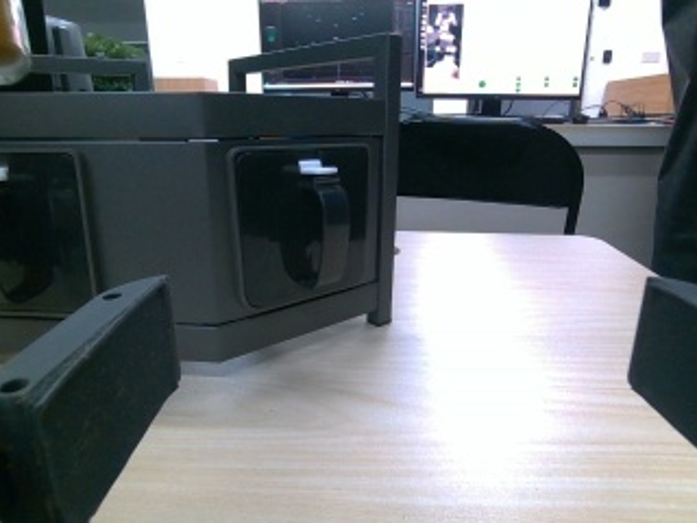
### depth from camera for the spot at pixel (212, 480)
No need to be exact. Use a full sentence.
The distance between the lens and the spot at pixel (212, 480) is 166 mm.

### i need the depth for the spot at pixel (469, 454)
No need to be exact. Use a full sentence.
The scene depth at the spot at pixel (469, 454) is 181 mm.

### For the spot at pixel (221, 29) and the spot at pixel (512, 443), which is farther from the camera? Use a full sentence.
Between the spot at pixel (221, 29) and the spot at pixel (512, 443), the object deeper in the scene is the spot at pixel (221, 29).

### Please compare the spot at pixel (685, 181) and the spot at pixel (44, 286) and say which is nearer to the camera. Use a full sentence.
Of the spot at pixel (685, 181) and the spot at pixel (44, 286), the camera is closer to the spot at pixel (44, 286).

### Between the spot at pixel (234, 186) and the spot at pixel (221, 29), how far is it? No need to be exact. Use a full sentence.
distance from the spot at pixel (221, 29) to the spot at pixel (234, 186) is roughly 4076 mm

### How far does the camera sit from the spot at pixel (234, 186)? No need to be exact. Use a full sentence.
Looking through the camera, the spot at pixel (234, 186) is about 201 mm away.

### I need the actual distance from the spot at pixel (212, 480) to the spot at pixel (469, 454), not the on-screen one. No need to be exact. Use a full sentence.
The Euclidean distance from the spot at pixel (212, 480) to the spot at pixel (469, 454) measures 95 mm.

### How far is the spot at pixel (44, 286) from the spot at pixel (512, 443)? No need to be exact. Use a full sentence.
The segment joining the spot at pixel (44, 286) and the spot at pixel (512, 443) has a length of 217 mm.

